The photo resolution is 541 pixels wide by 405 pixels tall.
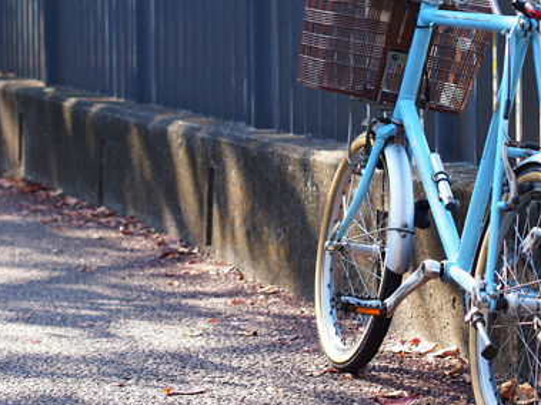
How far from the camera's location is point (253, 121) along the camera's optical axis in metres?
7.37

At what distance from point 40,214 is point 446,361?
4.14m

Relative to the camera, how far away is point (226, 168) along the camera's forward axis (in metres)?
7.26

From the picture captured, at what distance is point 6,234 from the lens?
8273 millimetres

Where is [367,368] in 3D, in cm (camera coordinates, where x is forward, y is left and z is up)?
(538, -34, -58)

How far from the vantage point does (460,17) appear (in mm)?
4614

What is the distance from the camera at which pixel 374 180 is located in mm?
5554

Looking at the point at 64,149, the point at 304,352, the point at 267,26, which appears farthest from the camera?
the point at 64,149

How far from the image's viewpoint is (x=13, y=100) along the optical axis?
34.8ft

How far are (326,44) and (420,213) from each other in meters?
0.63

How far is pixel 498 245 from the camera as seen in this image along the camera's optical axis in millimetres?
4385

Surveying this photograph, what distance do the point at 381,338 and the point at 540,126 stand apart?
890 mm

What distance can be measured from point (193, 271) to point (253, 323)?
1160 millimetres

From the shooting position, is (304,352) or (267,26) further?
(267,26)

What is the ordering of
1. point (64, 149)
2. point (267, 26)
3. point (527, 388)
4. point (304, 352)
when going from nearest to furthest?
point (527, 388)
point (304, 352)
point (267, 26)
point (64, 149)

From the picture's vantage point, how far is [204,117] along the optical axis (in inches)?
319

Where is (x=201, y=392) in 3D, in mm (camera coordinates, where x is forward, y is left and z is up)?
(5025, 224, -620)

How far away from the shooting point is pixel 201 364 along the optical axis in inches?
213

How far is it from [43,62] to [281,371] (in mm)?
5744

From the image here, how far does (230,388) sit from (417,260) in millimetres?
991

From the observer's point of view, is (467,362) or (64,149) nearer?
(467,362)

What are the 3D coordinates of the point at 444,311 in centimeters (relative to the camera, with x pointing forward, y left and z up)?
(546, -61, -38)
